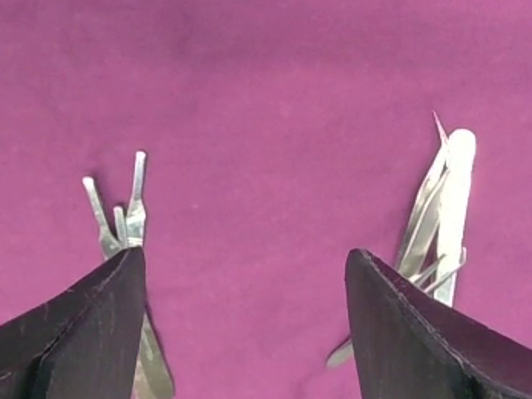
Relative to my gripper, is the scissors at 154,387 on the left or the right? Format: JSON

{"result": "left"}

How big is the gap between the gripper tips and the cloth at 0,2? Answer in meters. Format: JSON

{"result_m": 0.141}

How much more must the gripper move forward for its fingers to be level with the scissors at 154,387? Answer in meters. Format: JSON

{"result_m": 0.038}

